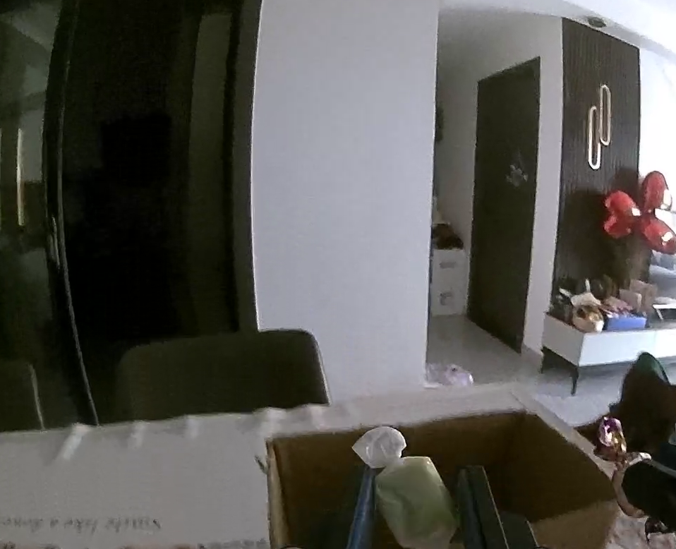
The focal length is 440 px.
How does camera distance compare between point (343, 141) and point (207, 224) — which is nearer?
point (343, 141)

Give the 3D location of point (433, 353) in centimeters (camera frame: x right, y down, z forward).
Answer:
(64.2, 53.0, 283.6)

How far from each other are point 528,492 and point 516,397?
0.368 metres

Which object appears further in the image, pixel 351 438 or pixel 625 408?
pixel 625 408

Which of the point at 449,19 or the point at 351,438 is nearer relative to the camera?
the point at 351,438

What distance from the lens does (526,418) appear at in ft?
1.115

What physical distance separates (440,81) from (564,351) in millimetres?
2813

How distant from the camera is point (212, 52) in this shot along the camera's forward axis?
137.0cm

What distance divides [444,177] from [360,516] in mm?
4155

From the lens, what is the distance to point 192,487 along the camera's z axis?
479 millimetres

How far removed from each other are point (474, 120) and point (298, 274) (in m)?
2.715

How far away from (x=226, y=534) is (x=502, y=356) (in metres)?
2.669

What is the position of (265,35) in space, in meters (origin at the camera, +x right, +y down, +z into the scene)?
(-0.262, -0.782, 1.249)

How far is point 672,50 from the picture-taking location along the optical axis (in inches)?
84.07

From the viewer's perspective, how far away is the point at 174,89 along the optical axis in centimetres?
141.5

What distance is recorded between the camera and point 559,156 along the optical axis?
2.301 meters

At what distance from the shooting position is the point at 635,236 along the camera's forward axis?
2.248 m

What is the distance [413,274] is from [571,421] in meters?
1.182

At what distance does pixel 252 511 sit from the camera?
43.3 centimetres

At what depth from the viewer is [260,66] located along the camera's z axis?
4.166 ft

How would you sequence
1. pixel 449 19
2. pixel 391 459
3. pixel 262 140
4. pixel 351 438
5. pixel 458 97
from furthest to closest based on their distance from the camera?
pixel 458 97 > pixel 449 19 > pixel 262 140 > pixel 351 438 > pixel 391 459

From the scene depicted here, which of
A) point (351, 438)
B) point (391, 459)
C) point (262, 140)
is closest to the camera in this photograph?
point (391, 459)

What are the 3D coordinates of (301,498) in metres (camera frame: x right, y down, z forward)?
(-0.036, 0.183, 0.327)
